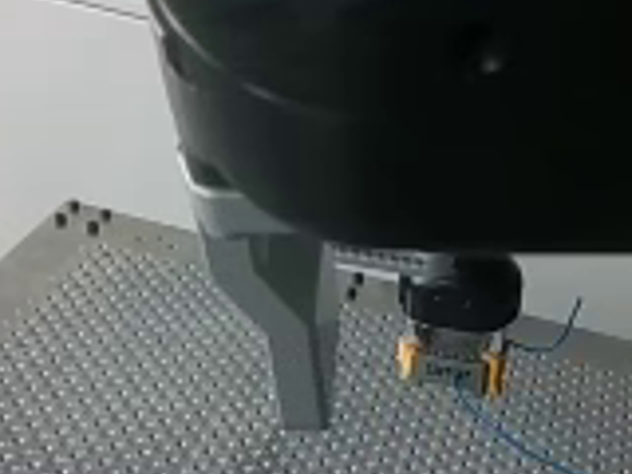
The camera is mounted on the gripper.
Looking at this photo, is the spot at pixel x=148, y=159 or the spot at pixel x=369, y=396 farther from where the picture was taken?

the spot at pixel x=148, y=159

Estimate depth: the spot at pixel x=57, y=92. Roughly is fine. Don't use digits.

five feet

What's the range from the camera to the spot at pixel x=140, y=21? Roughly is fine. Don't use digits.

five feet

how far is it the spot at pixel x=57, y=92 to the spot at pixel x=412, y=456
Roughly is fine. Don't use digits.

three feet

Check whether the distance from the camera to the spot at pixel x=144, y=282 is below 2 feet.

no

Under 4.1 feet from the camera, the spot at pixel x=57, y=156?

no

